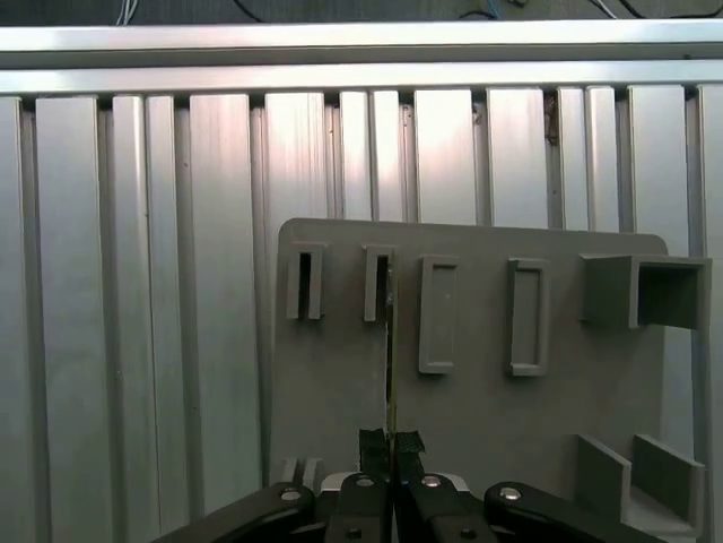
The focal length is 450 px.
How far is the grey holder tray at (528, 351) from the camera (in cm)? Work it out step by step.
Real size ≈ 20.5 cm
Edge pixels: (272, 366), (660, 385)
Apparent size = √((660 - 272)² + (385 - 366)²) = 388 px
Depth = focal length · real size / apparent size = 450 · 20.5 / 388 = 23.8 cm
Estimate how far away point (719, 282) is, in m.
0.244
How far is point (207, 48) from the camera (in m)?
0.234
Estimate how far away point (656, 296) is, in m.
0.222
